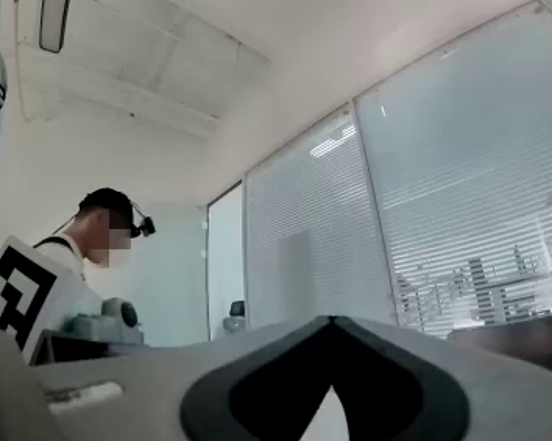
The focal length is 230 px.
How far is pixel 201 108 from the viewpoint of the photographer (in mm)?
2808

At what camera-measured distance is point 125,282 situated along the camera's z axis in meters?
2.16

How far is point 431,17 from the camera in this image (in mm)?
843

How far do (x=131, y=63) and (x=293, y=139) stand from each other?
217.8 cm

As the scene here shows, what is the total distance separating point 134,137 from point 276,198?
213.5 cm

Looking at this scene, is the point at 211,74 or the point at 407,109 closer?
the point at 407,109

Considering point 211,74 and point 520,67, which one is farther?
point 211,74

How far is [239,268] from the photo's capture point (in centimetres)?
206.0

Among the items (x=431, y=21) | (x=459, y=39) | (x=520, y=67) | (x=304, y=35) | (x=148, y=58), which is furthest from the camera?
(x=148, y=58)

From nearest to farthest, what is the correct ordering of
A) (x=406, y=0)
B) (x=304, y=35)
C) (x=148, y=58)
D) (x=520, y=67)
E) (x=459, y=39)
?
(x=520, y=67)
(x=459, y=39)
(x=406, y=0)
(x=304, y=35)
(x=148, y=58)

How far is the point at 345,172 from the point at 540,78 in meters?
1.04

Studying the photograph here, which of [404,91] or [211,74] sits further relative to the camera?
[211,74]

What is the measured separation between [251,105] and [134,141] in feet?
4.95

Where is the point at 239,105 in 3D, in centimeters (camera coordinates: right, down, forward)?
(-45.2, -127.8, 250.5)

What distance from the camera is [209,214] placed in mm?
2722

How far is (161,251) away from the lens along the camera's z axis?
2426 millimetres

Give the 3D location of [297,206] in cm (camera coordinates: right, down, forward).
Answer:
(13.3, -9.0, 151.7)

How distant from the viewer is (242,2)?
168.2 cm

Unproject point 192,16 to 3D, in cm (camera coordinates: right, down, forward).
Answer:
(-91.5, -190.3, 181.1)

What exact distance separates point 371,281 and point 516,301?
0.62 m

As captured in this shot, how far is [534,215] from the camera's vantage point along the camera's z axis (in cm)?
50.6

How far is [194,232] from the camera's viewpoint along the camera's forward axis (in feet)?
8.71

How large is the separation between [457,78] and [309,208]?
3.519 feet
